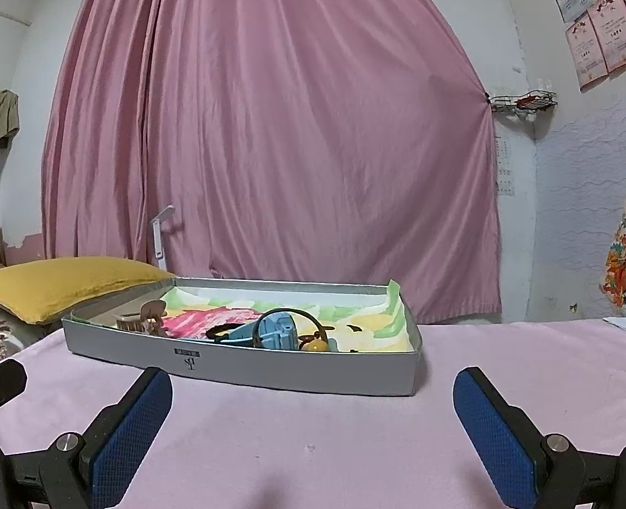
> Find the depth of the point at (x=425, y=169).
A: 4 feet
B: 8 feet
A
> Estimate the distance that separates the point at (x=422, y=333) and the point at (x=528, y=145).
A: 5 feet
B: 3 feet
A
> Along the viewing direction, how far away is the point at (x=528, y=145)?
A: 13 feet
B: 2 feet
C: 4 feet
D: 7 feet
C
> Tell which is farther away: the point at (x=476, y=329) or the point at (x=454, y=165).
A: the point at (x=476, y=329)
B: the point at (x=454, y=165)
B
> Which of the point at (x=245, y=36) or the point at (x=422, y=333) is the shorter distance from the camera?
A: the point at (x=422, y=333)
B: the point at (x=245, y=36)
A
